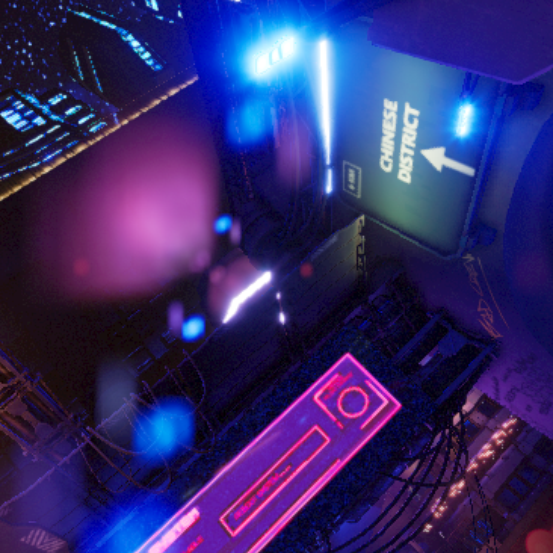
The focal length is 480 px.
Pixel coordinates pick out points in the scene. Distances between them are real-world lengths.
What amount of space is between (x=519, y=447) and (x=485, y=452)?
2578 mm

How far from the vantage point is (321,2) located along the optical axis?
16421 millimetres

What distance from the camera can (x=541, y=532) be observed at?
1414 inches

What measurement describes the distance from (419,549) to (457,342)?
23.0m

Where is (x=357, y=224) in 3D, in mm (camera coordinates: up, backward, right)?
(1851, -17584, 2724)

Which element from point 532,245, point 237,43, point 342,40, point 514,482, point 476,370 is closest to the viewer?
point 342,40

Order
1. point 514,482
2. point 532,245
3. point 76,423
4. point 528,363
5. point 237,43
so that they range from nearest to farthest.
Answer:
point 532,245 < point 528,363 < point 76,423 < point 514,482 < point 237,43

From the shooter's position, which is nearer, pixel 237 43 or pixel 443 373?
pixel 443 373

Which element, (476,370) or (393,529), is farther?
(393,529)

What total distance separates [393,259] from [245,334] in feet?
27.8

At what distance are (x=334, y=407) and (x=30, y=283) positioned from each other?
217 feet

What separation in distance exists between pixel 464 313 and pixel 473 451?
78.3ft

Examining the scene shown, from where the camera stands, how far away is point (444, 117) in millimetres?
14455

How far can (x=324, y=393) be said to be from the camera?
59.9 ft

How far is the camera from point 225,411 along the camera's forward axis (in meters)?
17.5

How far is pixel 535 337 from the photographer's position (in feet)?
60.7

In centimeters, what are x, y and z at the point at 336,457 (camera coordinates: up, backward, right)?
(-625, -1734, 195)

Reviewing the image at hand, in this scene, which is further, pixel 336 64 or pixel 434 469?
pixel 434 469

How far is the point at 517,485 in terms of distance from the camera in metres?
38.7

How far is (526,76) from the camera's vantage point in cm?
752

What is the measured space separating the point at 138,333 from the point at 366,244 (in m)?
62.2

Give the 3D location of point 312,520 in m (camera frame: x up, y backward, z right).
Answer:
(-8.02, -16.37, 1.06)

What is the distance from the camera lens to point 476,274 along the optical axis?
1856 centimetres
